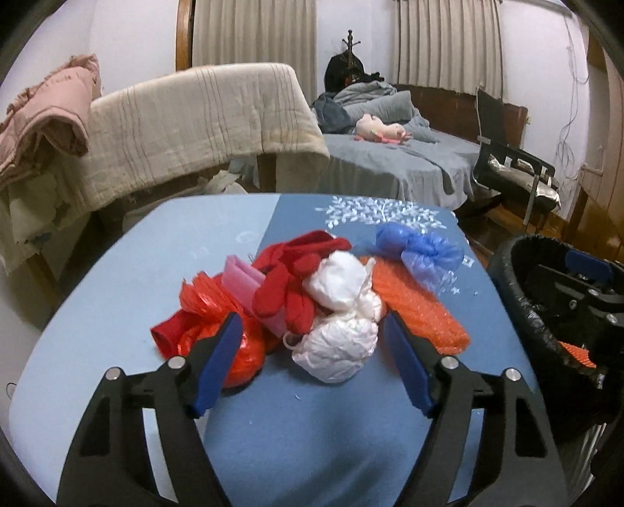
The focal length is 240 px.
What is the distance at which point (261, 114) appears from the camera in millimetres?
553

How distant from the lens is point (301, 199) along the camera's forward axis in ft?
1.319

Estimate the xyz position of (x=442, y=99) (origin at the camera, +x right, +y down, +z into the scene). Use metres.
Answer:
(1.486, -1.804, 2.035)

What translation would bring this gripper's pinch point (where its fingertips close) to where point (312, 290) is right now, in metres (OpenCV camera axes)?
(0.000, -0.012, 0.026)

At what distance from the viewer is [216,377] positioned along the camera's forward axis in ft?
0.252

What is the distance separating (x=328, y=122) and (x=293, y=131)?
1.087 meters

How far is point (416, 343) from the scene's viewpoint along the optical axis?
8.5cm

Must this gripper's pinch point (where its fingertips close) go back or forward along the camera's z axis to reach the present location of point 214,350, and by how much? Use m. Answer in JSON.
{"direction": "back", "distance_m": 0.049}

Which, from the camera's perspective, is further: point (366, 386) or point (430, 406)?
point (366, 386)

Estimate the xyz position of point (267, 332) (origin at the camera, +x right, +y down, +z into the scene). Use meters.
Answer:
(-0.035, 0.057, 0.171)

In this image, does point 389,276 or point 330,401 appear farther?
point 389,276

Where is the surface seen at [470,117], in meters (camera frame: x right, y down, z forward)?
(1.688, -1.486, 1.850)

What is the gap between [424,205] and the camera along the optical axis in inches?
15.67

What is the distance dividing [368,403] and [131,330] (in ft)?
0.747

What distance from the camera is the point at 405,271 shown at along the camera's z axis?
0.767 feet

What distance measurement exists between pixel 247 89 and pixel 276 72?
0.318 ft

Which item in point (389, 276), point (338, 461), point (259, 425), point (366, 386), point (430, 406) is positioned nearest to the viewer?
point (430, 406)

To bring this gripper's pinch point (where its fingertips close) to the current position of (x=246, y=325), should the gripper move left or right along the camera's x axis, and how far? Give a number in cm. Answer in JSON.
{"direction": "left", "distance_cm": 4.7}

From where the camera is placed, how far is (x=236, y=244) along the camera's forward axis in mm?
300

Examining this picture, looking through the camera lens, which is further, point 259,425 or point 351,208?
point 351,208

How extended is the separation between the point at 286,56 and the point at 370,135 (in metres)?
1.948

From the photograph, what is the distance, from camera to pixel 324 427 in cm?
12.9

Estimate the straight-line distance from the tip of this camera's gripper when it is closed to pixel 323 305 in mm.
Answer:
26

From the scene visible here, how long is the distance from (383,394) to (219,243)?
26.3 centimetres

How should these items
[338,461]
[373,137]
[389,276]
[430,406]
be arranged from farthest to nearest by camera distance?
[373,137], [389,276], [338,461], [430,406]

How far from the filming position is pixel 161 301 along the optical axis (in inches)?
8.51

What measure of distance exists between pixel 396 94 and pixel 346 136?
0.556 metres
